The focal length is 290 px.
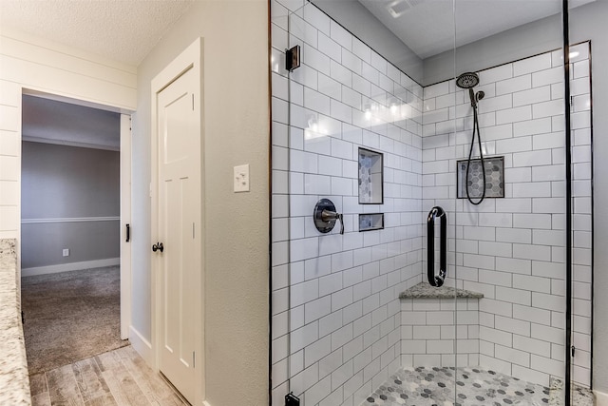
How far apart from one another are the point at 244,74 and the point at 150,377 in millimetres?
2116

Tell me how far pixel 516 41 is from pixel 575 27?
277 mm

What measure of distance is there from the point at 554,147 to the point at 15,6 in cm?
307

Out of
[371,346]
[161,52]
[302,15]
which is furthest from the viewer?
[161,52]

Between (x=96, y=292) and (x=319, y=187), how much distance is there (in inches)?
162

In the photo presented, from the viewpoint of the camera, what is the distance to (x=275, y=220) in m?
1.27

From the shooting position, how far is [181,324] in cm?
186

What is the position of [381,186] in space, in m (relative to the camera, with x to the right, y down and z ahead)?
(0.44, -0.09, 1.65)

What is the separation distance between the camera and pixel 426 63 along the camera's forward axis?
1.58 meters

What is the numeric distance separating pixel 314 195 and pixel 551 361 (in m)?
1.40

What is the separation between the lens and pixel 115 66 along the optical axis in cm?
239

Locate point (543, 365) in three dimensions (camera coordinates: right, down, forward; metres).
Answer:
(1.18, 0.80, 1.44)

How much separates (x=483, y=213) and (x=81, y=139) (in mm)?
6132

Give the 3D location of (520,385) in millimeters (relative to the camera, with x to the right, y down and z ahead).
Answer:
(1094, 923, 1479)

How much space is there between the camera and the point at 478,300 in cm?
157

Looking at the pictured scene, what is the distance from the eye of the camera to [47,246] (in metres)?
5.16

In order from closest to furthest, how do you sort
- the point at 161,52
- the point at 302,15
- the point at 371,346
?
the point at 302,15 < the point at 371,346 < the point at 161,52

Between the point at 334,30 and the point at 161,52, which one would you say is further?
the point at 161,52

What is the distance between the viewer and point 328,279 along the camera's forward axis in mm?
1506

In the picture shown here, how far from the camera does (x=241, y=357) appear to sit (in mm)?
1393

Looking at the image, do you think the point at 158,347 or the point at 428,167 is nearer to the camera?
the point at 428,167

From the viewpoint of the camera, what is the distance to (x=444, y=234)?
1549mm
